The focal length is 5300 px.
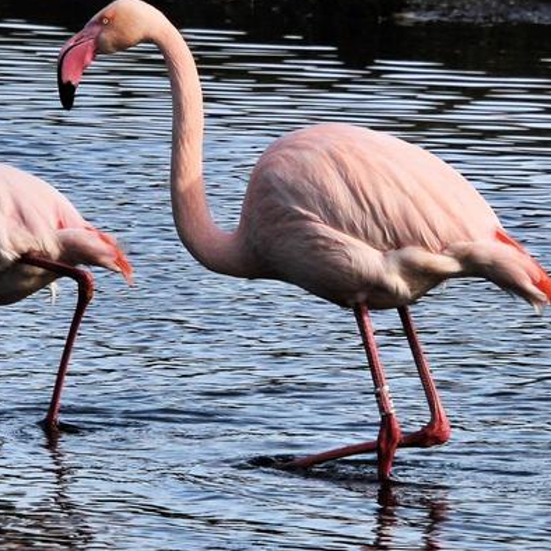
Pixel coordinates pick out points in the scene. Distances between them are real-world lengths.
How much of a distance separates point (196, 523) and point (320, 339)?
598cm

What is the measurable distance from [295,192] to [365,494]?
1.25 m

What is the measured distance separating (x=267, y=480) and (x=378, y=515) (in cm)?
72

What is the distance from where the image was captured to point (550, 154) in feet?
103

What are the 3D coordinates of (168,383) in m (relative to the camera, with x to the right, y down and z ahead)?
(-0.41, 0.42, 20.35)

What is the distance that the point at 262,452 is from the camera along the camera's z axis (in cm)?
1832

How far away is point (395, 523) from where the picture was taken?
16.7 meters

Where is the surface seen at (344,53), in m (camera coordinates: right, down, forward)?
(0.53, -1.71, 41.00)

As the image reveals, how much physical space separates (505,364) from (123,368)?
1.53 m

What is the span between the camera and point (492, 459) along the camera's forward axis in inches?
717

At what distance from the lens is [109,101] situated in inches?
1422

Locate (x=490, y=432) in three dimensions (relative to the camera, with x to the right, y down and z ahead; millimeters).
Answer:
(767, 562, 18951)

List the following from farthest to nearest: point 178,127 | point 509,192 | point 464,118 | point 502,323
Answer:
point 464,118, point 509,192, point 502,323, point 178,127

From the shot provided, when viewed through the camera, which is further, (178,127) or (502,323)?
(502,323)

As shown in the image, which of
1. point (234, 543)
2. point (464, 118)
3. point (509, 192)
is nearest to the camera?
point (234, 543)

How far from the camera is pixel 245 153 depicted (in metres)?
31.1

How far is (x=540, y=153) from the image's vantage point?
31388 millimetres

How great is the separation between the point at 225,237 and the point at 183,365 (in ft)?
6.80

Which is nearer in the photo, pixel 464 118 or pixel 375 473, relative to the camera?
pixel 375 473

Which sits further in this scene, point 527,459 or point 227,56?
point 227,56

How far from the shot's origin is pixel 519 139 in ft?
106

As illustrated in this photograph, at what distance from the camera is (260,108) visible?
34.8 metres

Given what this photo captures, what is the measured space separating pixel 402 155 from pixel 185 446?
126 centimetres
